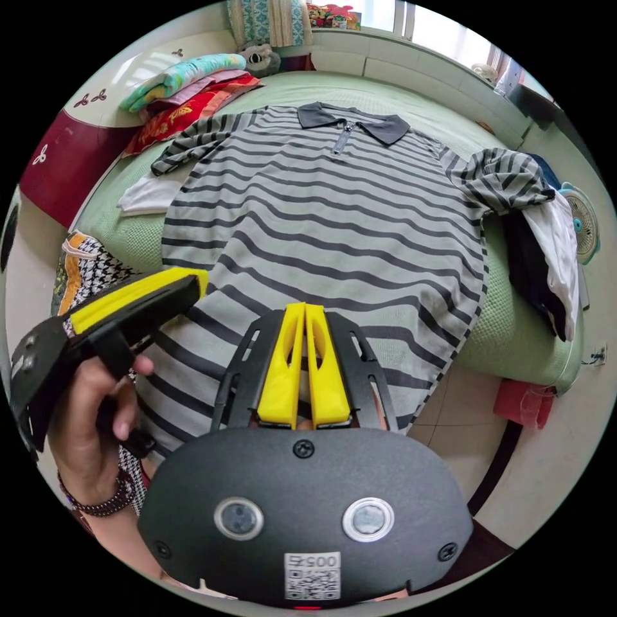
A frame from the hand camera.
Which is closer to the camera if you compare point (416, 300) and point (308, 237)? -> point (416, 300)
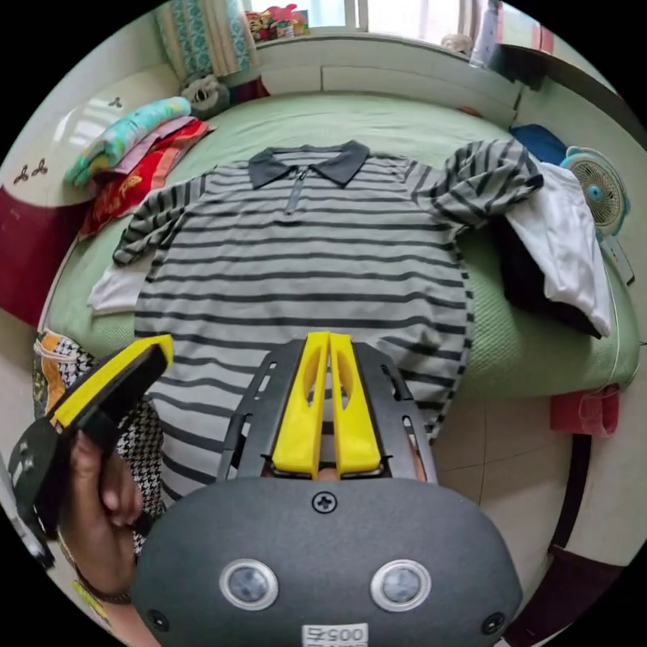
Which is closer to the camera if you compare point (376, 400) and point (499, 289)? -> point (376, 400)
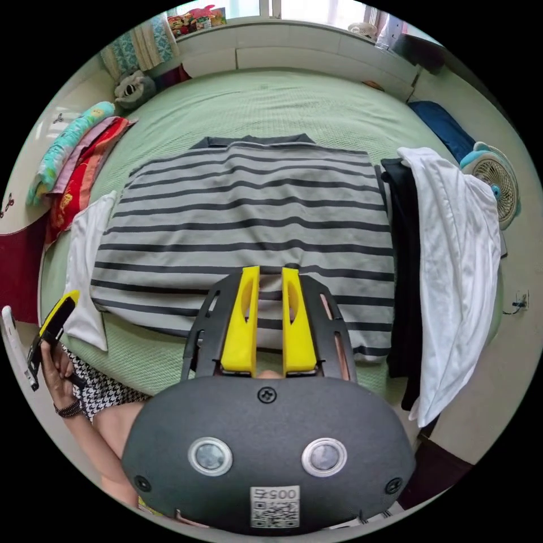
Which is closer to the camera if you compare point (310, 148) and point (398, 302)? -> point (398, 302)
